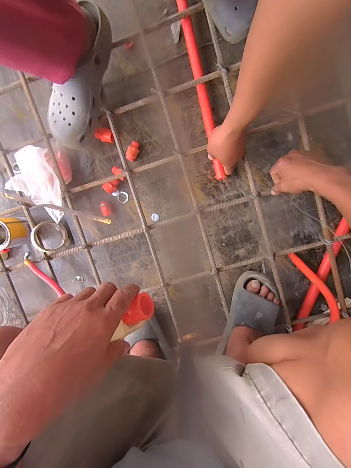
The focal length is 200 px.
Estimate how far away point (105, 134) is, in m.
0.548
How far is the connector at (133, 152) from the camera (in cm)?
56.1
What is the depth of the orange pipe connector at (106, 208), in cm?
59.2
